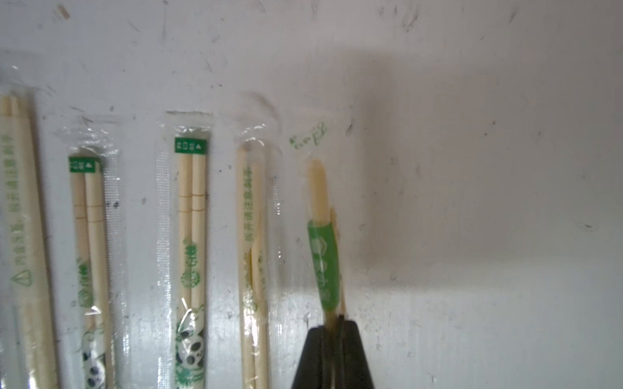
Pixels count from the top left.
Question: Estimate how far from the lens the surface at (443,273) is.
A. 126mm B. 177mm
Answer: A

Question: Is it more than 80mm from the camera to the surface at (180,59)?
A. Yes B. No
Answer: A

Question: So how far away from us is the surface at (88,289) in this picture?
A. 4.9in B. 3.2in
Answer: A

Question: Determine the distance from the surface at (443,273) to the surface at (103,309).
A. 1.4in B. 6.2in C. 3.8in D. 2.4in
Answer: B

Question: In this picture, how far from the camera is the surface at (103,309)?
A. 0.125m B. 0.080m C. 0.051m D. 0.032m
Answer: A

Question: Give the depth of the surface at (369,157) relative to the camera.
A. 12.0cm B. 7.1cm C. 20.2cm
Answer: A

